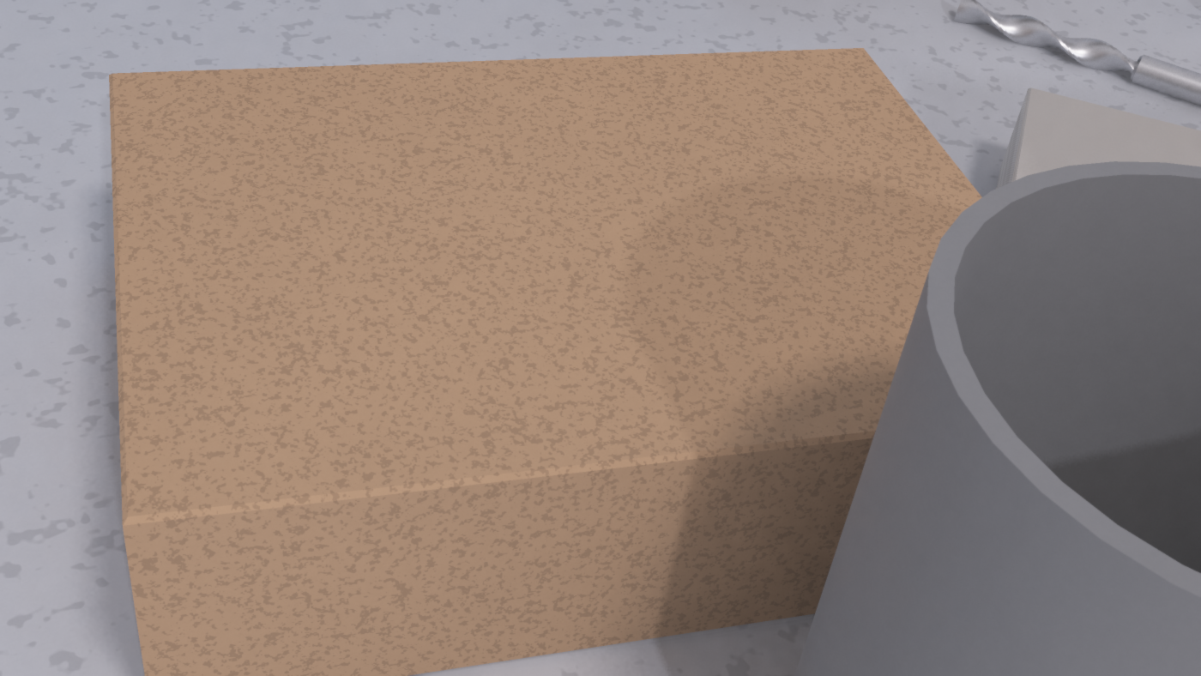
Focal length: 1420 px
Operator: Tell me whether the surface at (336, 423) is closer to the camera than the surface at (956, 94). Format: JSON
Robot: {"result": true}
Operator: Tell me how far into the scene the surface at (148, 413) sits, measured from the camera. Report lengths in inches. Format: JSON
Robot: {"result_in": 8}
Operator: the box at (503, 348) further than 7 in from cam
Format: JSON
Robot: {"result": true}
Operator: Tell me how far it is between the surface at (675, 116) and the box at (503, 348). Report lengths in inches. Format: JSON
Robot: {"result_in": 3}
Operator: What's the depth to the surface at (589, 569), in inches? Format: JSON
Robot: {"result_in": 9}
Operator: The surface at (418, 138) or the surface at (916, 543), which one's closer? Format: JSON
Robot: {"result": "surface at (916, 543)"}
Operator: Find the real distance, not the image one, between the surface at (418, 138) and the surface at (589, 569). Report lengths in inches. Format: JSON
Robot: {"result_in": 4}
